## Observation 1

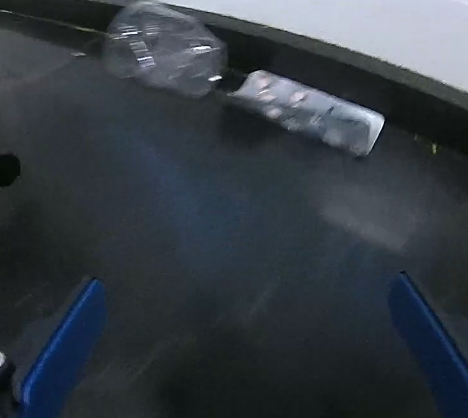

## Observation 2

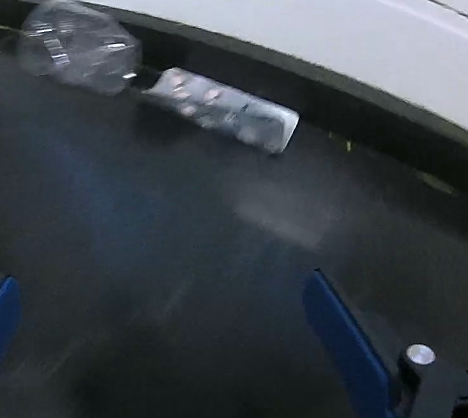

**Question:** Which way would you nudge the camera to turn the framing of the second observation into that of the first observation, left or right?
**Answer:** left

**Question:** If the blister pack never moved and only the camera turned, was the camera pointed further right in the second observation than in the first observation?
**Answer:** yes

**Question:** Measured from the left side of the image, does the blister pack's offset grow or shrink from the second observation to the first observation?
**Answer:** grow

